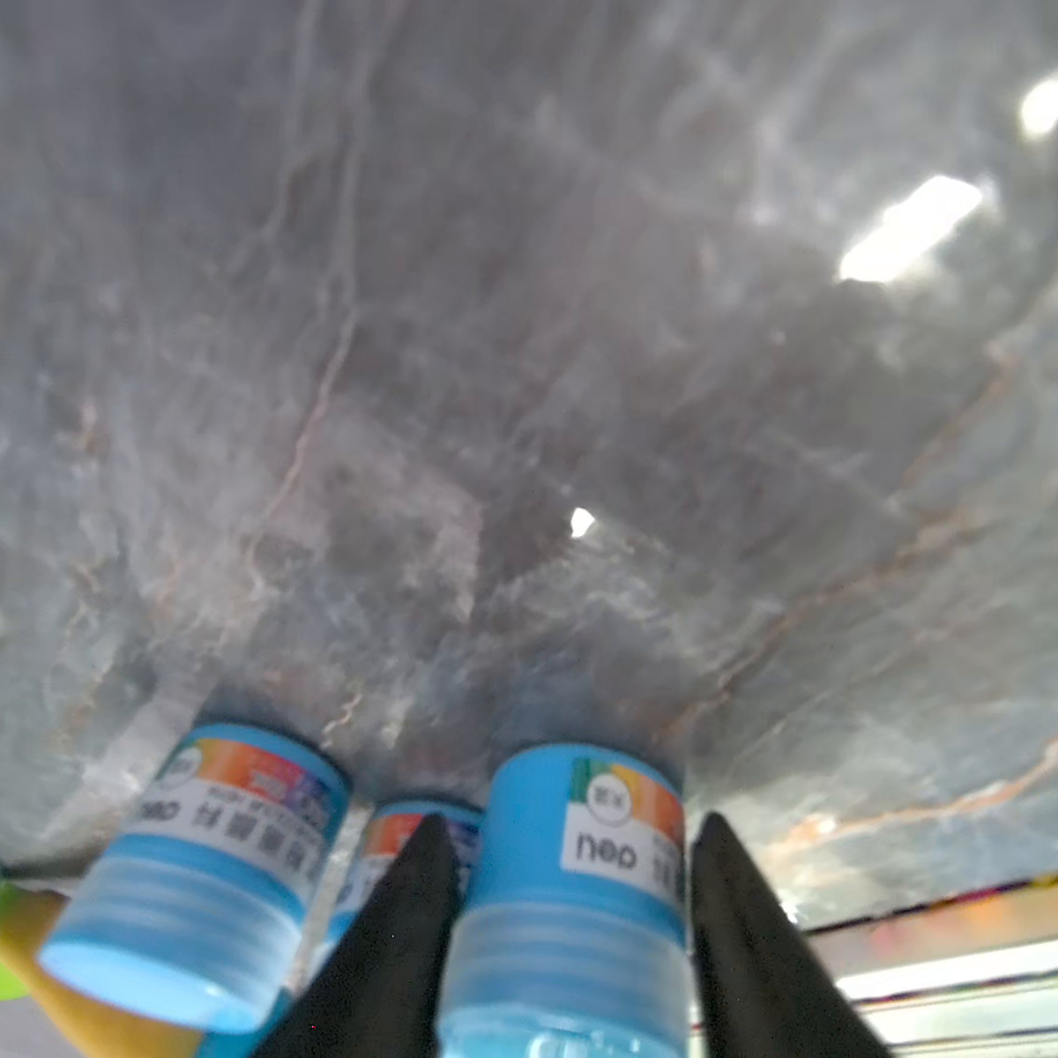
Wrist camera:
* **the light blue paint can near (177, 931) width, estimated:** 30 mm
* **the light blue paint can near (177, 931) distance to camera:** 84 mm
